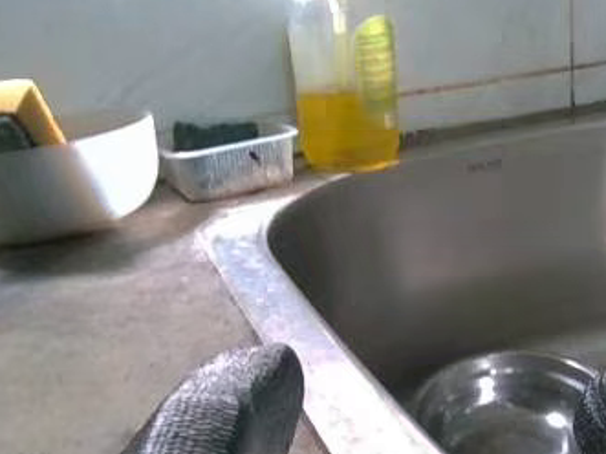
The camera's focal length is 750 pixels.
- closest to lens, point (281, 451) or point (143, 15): point (281, 451)
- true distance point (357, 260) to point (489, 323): 13.6 cm
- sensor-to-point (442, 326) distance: 56.6 cm
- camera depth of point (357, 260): 52.3 cm
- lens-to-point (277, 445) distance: 9.2 cm
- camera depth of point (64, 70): 53.2 cm
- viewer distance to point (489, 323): 58.3 cm
